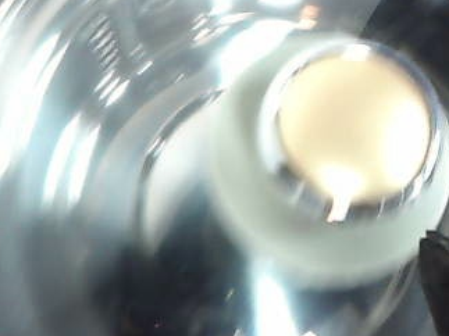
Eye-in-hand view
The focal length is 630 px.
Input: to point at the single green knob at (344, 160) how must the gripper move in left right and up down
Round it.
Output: Right 0.03 meters / up 0.01 meters
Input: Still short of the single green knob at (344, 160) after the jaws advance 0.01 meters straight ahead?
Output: Yes
